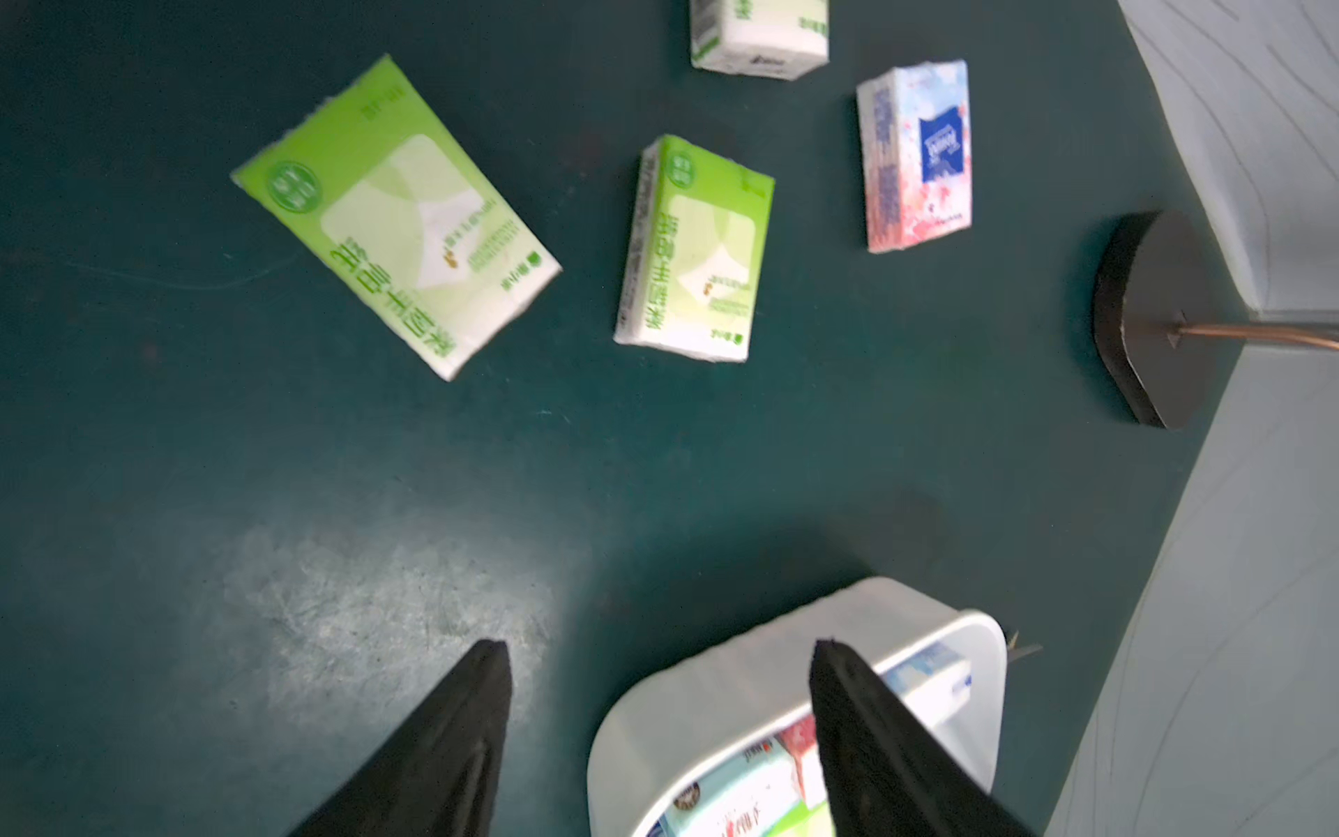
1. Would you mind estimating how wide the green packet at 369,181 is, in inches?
1.9
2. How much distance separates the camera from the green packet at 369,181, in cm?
13.1
